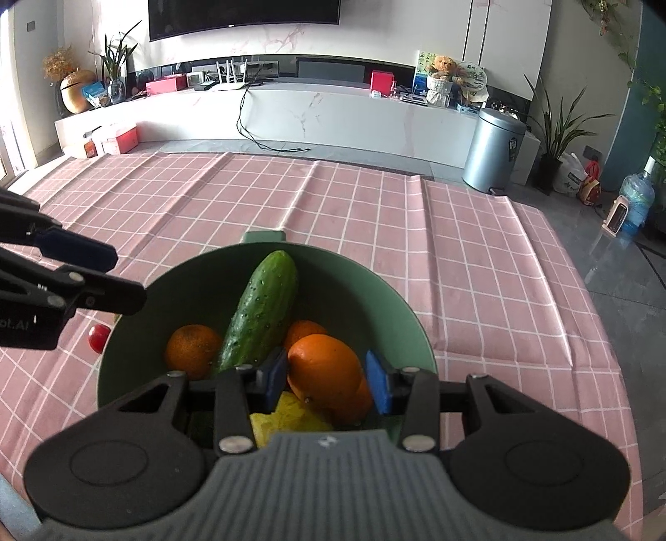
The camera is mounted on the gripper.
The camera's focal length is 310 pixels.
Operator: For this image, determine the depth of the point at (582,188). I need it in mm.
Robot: The distance from the camera to the point at (582,188) is 1468 mm.
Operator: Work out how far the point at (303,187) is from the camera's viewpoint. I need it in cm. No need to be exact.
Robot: In this image, the depth of the point at (303,187) is roughly 44 cm.
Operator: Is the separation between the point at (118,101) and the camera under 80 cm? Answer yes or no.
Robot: no
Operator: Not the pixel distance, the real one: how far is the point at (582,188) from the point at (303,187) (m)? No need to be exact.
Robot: In the real scene, the point at (582,188) and the point at (303,187) are separated by 2.05 m, point to point.
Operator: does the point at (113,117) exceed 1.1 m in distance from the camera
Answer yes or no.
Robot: yes
